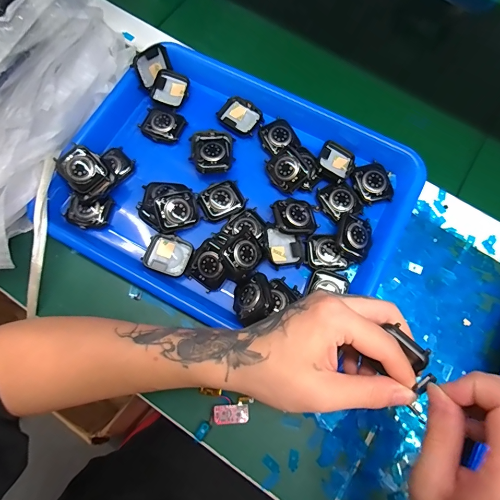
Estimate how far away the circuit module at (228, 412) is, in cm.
29.4
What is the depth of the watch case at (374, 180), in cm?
34.4
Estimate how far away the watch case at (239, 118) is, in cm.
36.5
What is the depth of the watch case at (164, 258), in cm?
32.6
